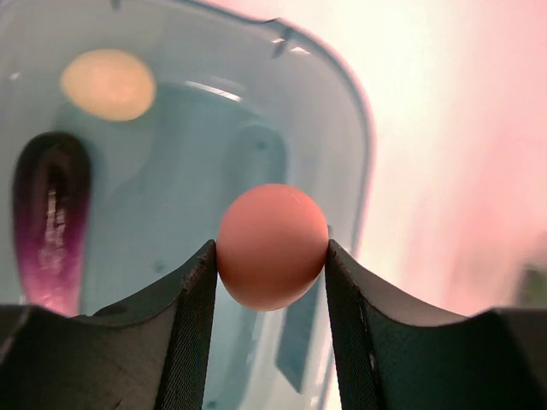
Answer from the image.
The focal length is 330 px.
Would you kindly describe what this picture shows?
A black two-fingered gripper holds a round, orange-pink object over a translucent bluish container with a purple eggplant and a cream egg-shaped item inside.
What distance separates the purple eggplant seen at (49, 213) from the camera? Report lengths in cm. Just the number.
21.7
The cream egg seen at (107, 84) is how far from the camera? Report lengths in cm. Just the number.
22.5
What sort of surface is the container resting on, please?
A pale, whitish-pink surface
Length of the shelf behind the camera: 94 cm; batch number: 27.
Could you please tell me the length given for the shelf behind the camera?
94 cm
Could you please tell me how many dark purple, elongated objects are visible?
There is one dark purple, elongated object.
camera to the teal tray seen at (367, 171) distance pls
Report lengths in cm. Just the number.
32.4
